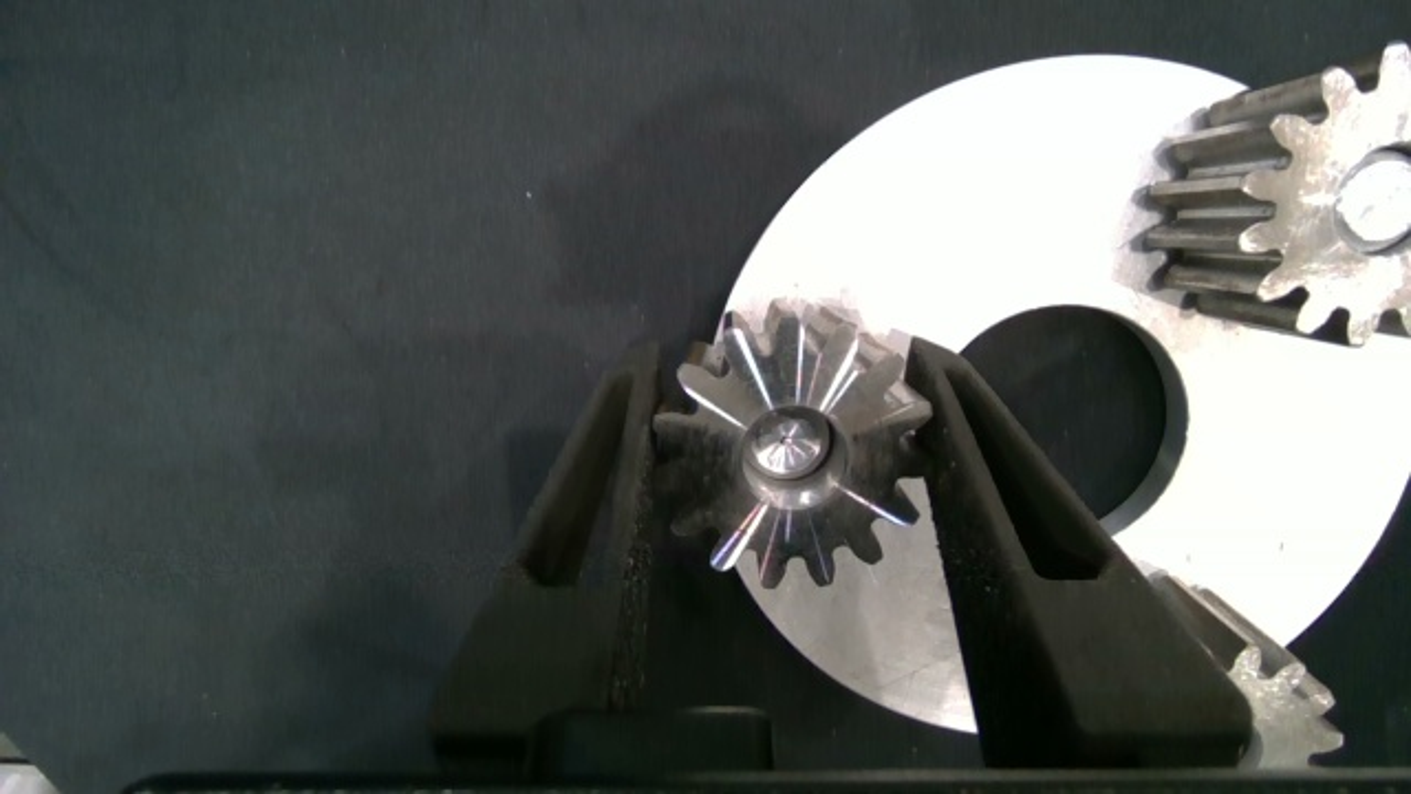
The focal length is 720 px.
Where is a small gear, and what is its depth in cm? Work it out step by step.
Location: (785, 459)
Opposite edges: (656, 428), (914, 462)
Span in pixels = sqrt((914 - 656)^2 + (462 - 428)^2) = 260 px
True span: about 3.9 cm
Distance = focal length * true span / span in pixels = 720 * 3.9 / 260 = 10.8 cm
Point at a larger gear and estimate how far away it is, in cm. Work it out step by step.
Location: (1286, 243)
Opposite edges: (1278, 87), (1278, 325)
Span in pixels = 325 - 87 = 238 px
True span: about 3.6 cm
Distance = focal length * true span / span in pixels = 720 * 3.6 / 238 = 10.9 cm
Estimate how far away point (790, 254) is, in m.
0.14
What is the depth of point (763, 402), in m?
0.10
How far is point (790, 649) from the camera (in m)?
0.16
